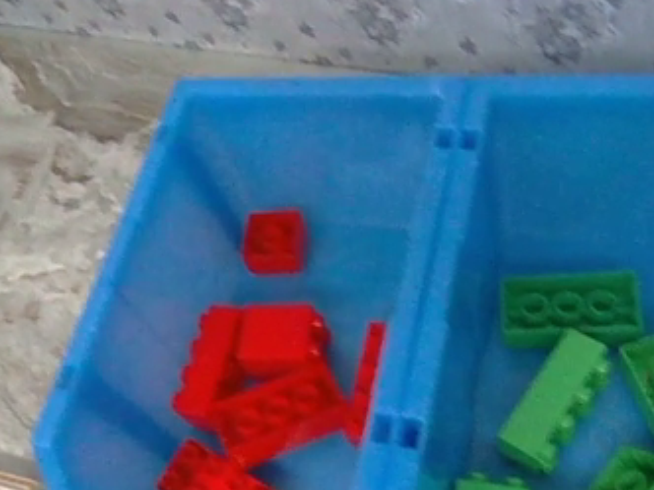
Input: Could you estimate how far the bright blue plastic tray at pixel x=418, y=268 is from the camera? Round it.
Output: 12 inches
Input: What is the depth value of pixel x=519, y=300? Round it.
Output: 16 inches
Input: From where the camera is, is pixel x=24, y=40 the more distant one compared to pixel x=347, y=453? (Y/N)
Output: Y
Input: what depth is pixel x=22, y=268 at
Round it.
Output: 20 inches
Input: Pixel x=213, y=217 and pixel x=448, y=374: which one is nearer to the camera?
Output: pixel x=448, y=374
